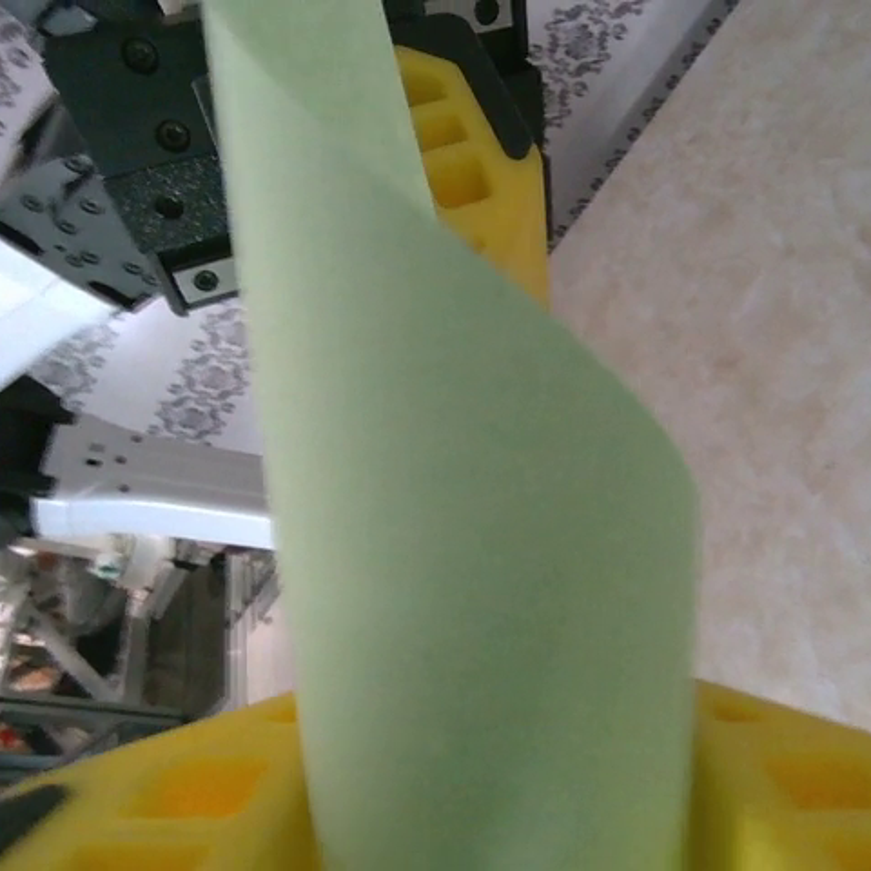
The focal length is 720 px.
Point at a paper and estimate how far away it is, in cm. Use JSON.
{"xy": [483, 508], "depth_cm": 5.6}
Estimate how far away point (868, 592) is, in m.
0.36
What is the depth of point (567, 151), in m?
0.71
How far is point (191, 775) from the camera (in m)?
0.07
